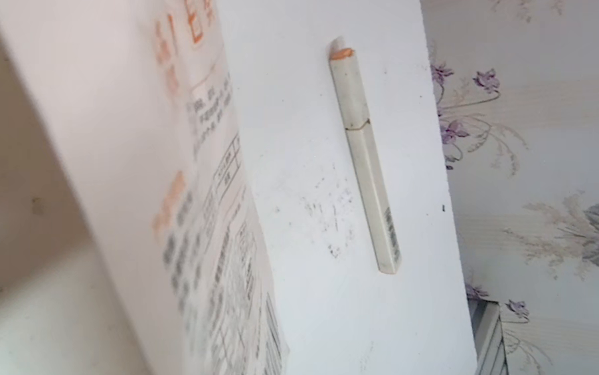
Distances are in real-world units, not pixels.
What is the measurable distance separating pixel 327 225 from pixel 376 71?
9.8 cm

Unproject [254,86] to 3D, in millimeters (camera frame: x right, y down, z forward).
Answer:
(-20, -40, 185)

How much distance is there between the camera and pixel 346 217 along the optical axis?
0.838 ft

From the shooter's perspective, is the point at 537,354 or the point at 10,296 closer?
the point at 10,296

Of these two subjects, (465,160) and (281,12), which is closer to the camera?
(281,12)

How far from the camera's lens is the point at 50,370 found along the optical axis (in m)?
0.117

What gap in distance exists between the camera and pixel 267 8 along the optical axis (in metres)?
0.191

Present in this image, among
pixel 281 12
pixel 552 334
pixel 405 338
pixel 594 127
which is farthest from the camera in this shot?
pixel 552 334

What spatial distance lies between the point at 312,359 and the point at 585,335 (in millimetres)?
390

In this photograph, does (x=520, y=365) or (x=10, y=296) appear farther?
(x=520, y=365)

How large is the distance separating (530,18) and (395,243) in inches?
8.98

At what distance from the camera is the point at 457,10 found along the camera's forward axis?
0.411 meters

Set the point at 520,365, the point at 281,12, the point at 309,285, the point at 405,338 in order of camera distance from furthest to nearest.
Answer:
1. the point at 520,365
2. the point at 405,338
3. the point at 309,285
4. the point at 281,12

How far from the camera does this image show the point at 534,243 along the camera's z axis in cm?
48.5

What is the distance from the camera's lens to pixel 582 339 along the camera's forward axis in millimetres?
514

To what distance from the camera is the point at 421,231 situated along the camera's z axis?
1.133ft

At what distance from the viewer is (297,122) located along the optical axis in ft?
0.699

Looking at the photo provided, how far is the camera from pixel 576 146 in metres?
0.427

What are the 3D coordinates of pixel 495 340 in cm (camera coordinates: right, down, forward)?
(19.7, 14.8, 52.9)

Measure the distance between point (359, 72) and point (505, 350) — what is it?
1.426 feet

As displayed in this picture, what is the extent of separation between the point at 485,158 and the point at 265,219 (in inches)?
12.98

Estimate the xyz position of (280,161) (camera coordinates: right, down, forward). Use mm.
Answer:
(-10, -11, 203)

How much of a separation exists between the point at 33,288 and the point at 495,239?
0.469m
